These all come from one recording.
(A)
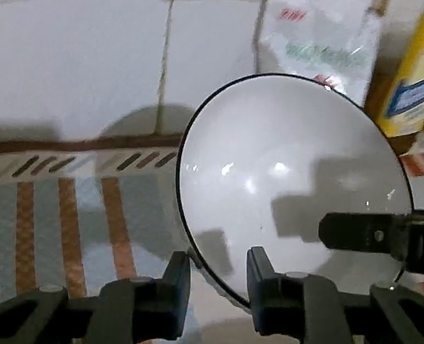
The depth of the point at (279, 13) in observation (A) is 31.4 cm.
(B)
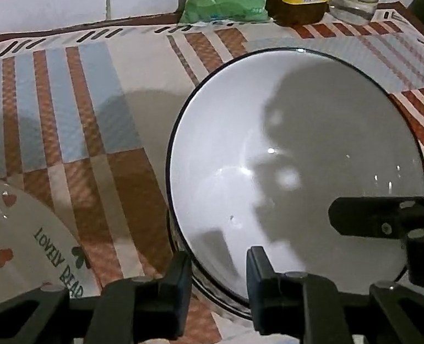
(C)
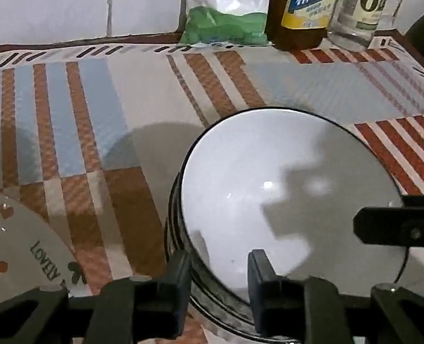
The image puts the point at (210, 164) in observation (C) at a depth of 20.4 cm.
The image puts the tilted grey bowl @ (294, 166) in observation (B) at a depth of 20.7 cm.
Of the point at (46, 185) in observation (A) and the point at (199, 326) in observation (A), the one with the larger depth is the point at (46, 185) in observation (A).
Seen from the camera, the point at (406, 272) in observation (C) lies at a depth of 29.0 cm.
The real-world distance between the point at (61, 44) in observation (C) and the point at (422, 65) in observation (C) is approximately 50.3 cm.
